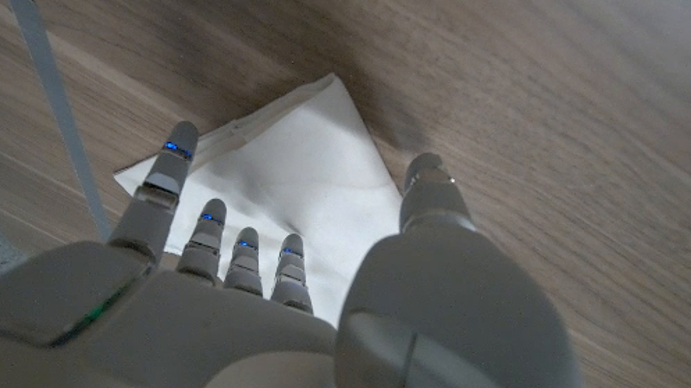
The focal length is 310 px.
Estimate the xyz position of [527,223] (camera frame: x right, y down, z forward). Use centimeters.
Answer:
(9.5, 1.5, 17.7)

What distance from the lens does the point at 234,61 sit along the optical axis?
0.151 metres

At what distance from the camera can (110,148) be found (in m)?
0.219

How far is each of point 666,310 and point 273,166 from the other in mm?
234

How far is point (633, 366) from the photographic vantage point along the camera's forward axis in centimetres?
24.2

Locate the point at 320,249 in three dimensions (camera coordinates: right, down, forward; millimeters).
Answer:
(-18, 35, 201)

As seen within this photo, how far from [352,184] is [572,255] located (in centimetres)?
12.7

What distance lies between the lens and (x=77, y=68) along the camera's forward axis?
6.92 inches

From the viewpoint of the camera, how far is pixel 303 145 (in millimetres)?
152

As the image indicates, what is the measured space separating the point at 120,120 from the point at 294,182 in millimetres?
135

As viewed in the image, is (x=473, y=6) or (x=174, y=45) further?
(x=174, y=45)

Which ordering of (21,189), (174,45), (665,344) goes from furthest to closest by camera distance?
(21,189), (665,344), (174,45)

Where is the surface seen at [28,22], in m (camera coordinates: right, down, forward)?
(-0.182, -0.091, 0.161)

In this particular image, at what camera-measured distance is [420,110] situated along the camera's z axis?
0.148m

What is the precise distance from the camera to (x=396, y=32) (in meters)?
0.129

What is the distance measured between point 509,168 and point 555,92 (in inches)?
1.41

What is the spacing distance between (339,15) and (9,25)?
0.202m

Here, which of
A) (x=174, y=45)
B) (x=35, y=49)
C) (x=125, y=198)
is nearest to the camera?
(x=174, y=45)

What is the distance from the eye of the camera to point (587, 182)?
15.4cm

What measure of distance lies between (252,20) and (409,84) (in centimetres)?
7.3

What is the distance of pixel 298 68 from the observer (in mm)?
147

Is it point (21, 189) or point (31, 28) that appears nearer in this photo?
point (31, 28)

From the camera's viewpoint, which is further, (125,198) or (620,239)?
(125,198)
